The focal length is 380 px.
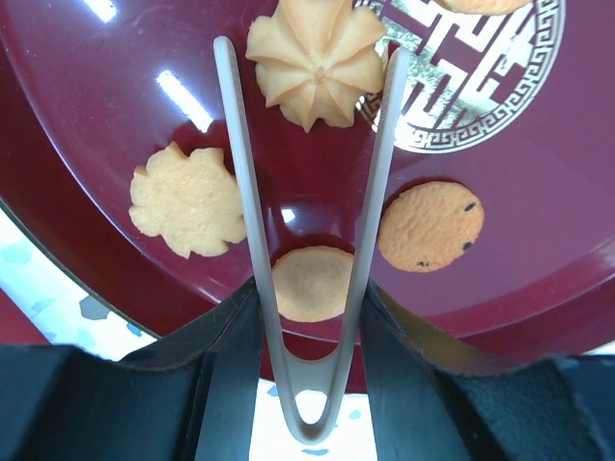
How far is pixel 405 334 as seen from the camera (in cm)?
8.9

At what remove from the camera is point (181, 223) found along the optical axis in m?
0.137

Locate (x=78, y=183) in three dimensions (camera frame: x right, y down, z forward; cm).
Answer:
(-8.4, -1.7, 14.0)

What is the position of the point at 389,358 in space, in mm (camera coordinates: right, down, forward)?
(19, 30, 88)

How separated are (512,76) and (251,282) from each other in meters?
0.114

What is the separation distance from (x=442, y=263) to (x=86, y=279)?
5.53 inches

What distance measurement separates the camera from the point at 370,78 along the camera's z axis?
11.7cm

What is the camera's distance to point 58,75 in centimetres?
12.1

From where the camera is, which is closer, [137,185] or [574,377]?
[574,377]

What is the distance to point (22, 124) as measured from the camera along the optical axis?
12.3 cm

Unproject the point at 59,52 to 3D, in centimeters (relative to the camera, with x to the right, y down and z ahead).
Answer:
(-7.7, -5.5, 11.8)

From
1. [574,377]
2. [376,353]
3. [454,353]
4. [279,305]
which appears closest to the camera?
[574,377]

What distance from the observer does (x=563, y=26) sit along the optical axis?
12.0 cm

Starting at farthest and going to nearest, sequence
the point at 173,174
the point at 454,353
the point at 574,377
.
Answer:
the point at 173,174 > the point at 454,353 > the point at 574,377

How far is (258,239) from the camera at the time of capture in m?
0.122

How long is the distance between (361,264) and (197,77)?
81mm

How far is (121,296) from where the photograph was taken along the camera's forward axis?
0.482 feet

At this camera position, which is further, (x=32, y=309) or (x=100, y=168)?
(x=32, y=309)

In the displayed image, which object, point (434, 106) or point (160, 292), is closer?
point (434, 106)

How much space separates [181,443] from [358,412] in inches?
7.90

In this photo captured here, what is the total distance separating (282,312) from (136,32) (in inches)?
4.69

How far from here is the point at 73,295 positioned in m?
0.176

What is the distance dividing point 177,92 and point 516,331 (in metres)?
0.188
